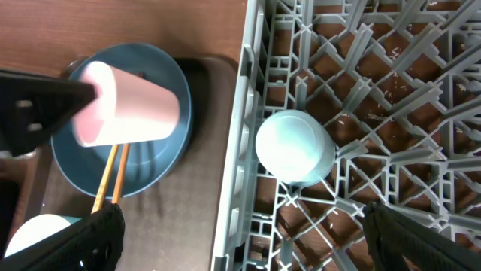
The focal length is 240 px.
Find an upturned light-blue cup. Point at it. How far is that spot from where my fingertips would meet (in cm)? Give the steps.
Where the fingertips would meet: pixel (237, 224), depth ≈ 9.5 cm
Upturned light-blue cup: pixel (294, 145), depth ≈ 19.7 cm
Forward = object depth − fingertip depth = 19.7 − 9.5 = 10.2 cm
Right of the fingertips ≈ 4.6 cm
Down from the fingertips ≈ -2.6 cm
Total distance = √(forward² + right² + down²) = √(10.2² + 4.6² + (-2.6)²) = 11.5 cm
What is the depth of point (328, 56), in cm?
30.8
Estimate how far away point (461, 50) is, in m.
0.267
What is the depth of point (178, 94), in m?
0.334
